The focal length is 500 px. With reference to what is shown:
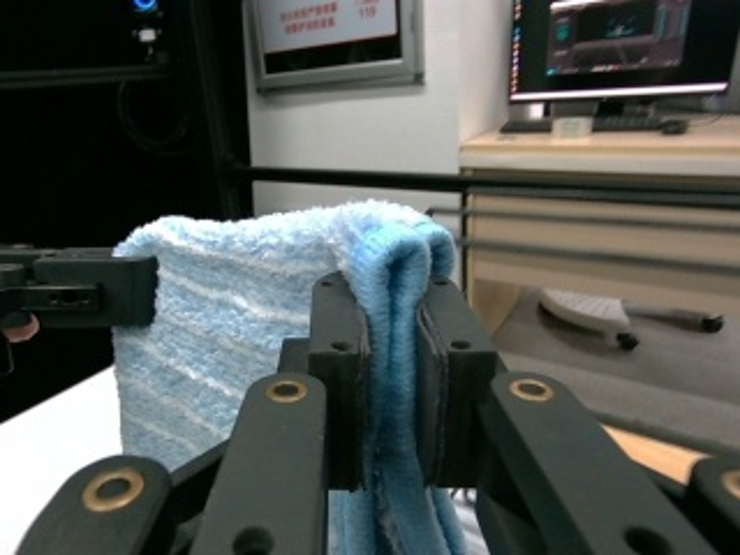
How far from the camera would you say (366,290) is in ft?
0.30

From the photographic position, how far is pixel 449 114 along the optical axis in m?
1.44

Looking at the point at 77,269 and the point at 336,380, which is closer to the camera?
the point at 336,380

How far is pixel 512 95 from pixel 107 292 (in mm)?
1807

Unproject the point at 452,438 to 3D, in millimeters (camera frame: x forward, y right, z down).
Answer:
(79, 13, 25)

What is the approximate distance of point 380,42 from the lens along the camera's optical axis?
1.46 metres

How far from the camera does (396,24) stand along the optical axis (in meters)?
1.41

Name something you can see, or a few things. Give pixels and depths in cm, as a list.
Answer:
- doubled towel [230,336]: 15.0 cm

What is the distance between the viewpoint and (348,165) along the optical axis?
1668 mm

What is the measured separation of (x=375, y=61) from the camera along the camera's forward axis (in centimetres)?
148.6

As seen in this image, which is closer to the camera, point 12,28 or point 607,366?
point 12,28

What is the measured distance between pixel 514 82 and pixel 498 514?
1874 mm

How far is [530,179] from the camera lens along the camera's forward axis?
3.575 ft

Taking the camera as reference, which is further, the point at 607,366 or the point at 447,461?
the point at 607,366

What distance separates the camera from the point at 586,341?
72.58 inches

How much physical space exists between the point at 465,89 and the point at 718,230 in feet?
2.38

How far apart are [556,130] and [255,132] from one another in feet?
3.36

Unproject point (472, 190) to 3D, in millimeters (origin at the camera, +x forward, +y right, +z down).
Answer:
(1167, 233, -198)
